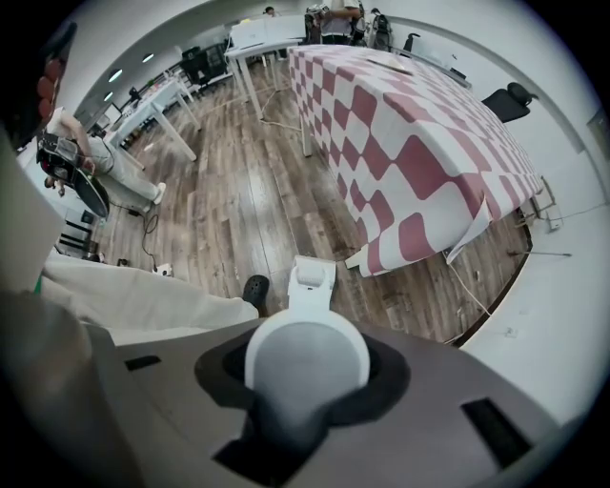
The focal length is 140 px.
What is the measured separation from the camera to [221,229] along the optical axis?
0.923 metres

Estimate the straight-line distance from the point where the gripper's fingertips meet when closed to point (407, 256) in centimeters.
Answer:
22.4

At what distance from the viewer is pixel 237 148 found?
1.119 meters

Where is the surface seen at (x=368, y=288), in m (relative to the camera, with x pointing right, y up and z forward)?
(0.371, -0.235, 0.780)

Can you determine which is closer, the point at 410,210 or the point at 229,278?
the point at 410,210

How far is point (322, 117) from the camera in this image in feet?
1.280

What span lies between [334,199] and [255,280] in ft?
2.321

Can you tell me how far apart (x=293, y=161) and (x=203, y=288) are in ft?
3.702

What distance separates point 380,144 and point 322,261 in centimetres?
66.1

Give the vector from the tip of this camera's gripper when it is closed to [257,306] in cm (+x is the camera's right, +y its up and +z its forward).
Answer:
(-25.8, -28.0, 66.0)

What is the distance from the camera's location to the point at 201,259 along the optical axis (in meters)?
0.878

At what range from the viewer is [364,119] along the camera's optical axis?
8.60 inches

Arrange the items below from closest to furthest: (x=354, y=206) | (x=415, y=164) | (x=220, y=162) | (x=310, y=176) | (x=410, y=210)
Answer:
(x=415, y=164)
(x=410, y=210)
(x=354, y=206)
(x=310, y=176)
(x=220, y=162)

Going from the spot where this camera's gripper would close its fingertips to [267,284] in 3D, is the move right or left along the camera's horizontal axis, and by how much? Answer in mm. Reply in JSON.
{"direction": "left", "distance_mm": 208}

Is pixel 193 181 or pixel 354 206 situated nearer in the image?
pixel 354 206

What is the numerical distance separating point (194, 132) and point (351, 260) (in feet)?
7.745

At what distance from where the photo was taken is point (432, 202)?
0.156 metres

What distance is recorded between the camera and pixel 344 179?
0.425 metres

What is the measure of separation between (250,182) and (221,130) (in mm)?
1034

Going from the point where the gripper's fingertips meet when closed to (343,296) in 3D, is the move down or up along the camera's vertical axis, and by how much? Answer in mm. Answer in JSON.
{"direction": "down", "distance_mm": 225}

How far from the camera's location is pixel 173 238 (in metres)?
0.936

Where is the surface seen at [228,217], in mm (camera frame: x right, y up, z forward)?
(-539, 214, 940)

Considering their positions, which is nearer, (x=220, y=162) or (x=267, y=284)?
(x=267, y=284)

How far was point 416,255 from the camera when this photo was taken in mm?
204

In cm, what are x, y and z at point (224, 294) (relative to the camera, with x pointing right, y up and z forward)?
(-50.1, -29.5, 81.2)

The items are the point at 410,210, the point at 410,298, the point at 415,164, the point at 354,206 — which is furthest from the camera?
the point at 410,298

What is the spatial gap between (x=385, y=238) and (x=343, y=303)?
0.589 metres
